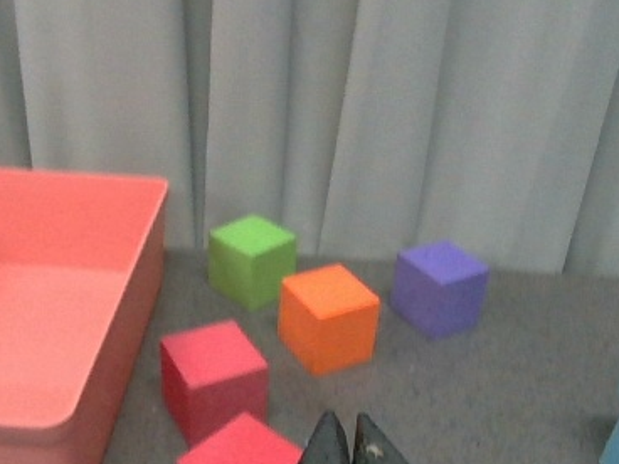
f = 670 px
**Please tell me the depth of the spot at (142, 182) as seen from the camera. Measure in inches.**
I'd say 24.8 inches.

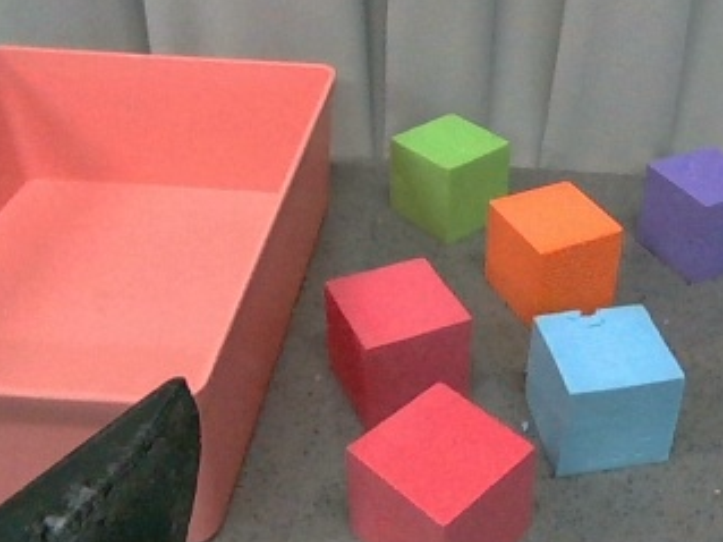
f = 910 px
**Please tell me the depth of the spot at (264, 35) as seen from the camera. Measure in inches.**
I'd say 27.3 inches.

